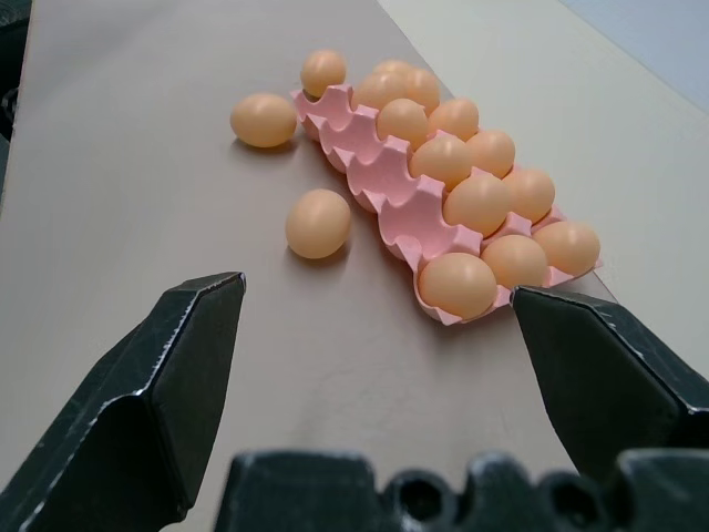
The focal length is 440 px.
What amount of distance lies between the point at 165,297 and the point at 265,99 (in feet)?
0.909

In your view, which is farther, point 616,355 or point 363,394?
point 363,394

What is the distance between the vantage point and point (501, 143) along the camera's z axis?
32.3 cm

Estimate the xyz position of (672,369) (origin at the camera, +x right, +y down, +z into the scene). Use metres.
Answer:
(0.046, 0.015, 0.062)

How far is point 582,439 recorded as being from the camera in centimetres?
7.6

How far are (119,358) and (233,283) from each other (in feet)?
0.118

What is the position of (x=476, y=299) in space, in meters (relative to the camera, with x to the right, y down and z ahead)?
(0.066, 0.020, 0.228)

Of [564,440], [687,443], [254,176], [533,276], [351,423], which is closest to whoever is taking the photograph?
[687,443]

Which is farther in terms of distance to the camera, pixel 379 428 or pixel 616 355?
pixel 379 428

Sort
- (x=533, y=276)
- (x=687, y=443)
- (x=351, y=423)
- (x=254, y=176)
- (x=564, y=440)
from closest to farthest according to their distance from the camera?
(x=687, y=443) < (x=564, y=440) < (x=351, y=423) < (x=533, y=276) < (x=254, y=176)

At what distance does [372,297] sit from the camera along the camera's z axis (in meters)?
0.261

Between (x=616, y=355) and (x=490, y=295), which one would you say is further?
(x=490, y=295)

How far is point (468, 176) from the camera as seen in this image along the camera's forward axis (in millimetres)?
301

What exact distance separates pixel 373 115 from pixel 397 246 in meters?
0.122

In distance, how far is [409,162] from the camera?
311mm

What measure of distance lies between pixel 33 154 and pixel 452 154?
280mm

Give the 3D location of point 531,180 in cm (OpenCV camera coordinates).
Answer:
(12.6, -5.7, 30.5)

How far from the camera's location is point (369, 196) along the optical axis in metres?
0.278

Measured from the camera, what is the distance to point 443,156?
29.7 centimetres

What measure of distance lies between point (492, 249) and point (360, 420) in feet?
0.434

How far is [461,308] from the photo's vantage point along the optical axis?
0.754 feet

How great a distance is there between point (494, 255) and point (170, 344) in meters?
0.232

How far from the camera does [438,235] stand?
0.862 feet
